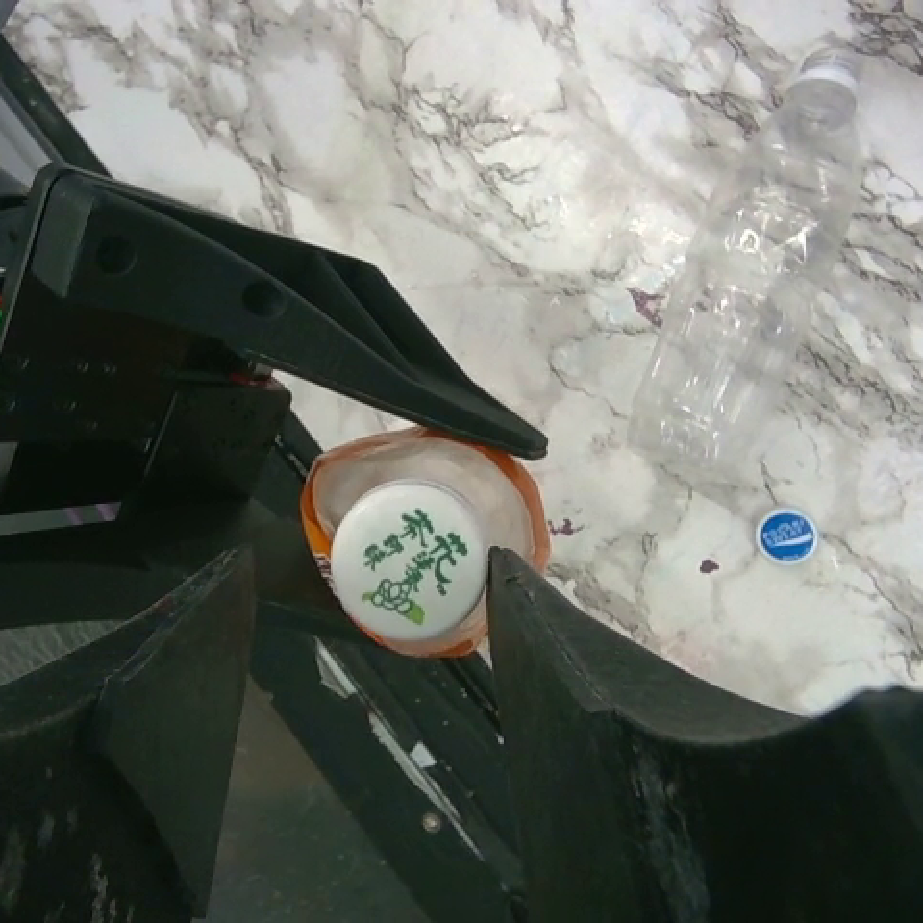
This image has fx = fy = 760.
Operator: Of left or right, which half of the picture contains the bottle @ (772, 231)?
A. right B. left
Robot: A
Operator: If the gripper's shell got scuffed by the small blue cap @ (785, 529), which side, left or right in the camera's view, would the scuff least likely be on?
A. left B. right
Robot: A
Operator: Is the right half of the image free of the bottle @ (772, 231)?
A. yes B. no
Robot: B
